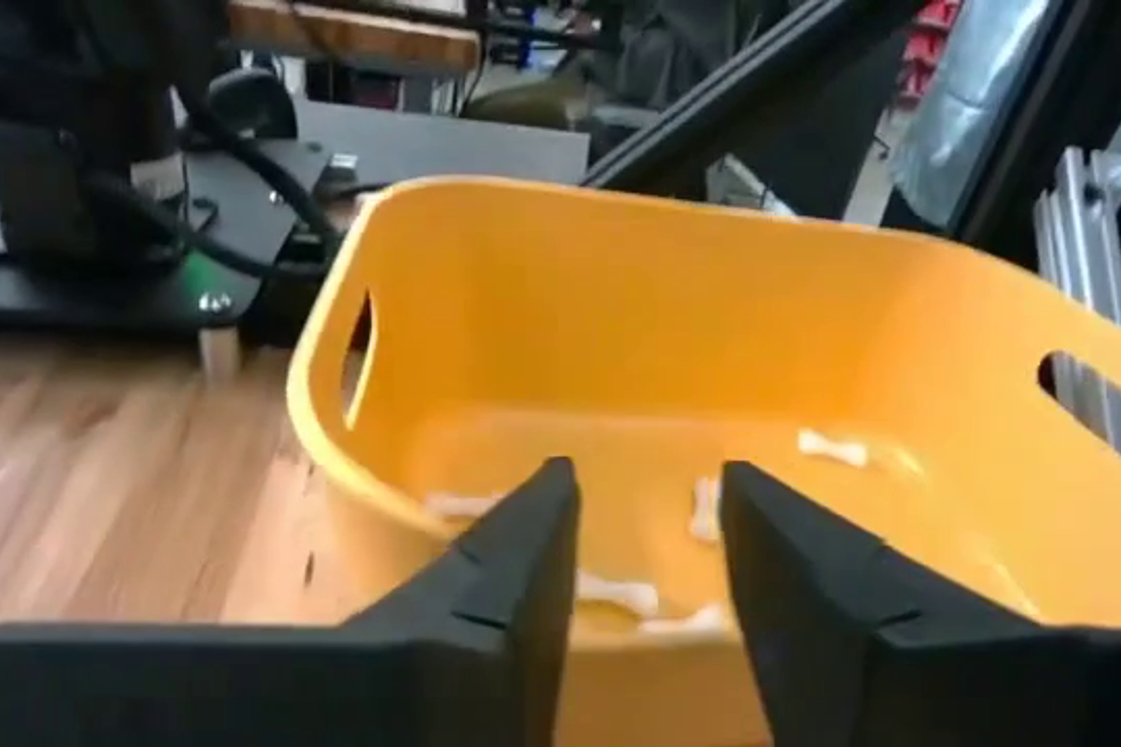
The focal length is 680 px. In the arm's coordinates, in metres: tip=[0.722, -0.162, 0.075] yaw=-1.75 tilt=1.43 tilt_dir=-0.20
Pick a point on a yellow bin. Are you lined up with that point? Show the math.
Yellow bin: at (630, 333)
Spot straight below the gripper: below the picture
Error right in the picture ≈ 0.004 m
Error up in the picture ≈ 0.114 m
Picture right, in the arm's axes = (cos(yaw), sin(yaw)) = (cos(-1.75), sin(-1.75)) = (-0.178, -0.984)
Picture up, in the arm's axes = (-sin(yaw), cos(yaw)) = (0.984, -0.178)
Move = error right · picture right + error up · picture up = 0.004 · (-0.178, -0.984) + 0.114 · (0.984, -0.178) = (0.111, -0.024) m
New position = tip + move = (0.722, -0.162) + (0.111, -0.024) = (0.833, -0.186) m
Length of the move = √(0.111² + (-0.024)²) = 0.114 m
Lined up (within 0.02 m)? 0.114 ≥ 0.02, so no
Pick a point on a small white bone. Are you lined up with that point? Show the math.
Small white bone: at (630, 594)
Spot straight below the gripper: below the picture
Error right in the picture ≈ 0.007 m
Error up in the picture ≈ 0.043 m
Picture right, in the arm's axes = (cos(yaw), sin(yaw)) = (cos(-1.75), sin(-1.75)) = (-0.178, -0.984)
Picture up, in the arm's axes = (-sin(yaw), cos(yaw)) = (0.984, -0.178)
Move = error right · picture right + error up · picture up = 0.007 · (-0.178, -0.984) + 0.043 · (0.984, -0.178) = (0.041, -0.015) m
New position = tip + move = (0.722, -0.162) + (0.041, -0.015) = (0.763, -0.177) m
Length of the move = √(0.041² + (-0.015)²) = 0.044 m
Lined up (within 0.02 m)? 0.044 ≥ 0.02, so no
